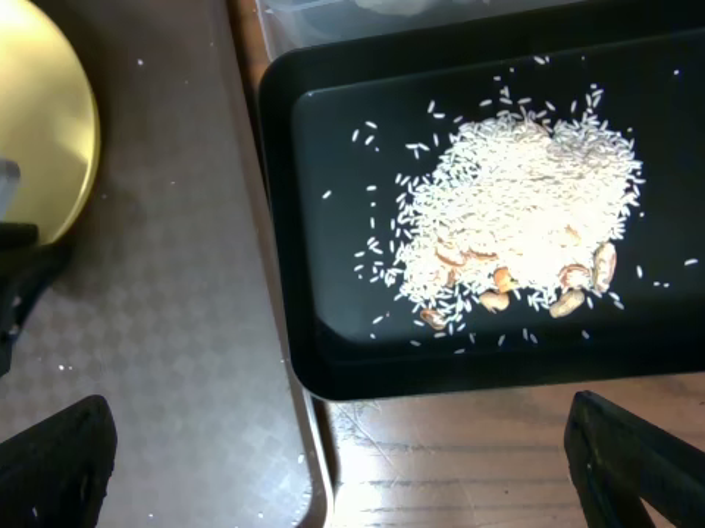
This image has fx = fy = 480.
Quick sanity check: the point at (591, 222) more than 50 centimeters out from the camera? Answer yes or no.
no

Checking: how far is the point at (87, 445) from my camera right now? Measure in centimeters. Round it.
8

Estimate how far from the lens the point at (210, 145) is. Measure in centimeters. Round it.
29

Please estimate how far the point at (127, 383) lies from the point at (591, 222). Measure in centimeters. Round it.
30

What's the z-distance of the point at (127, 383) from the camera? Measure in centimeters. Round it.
30

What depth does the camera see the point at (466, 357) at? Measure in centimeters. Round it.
28

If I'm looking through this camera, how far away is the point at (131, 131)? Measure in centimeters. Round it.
29

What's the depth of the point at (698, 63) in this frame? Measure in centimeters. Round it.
27

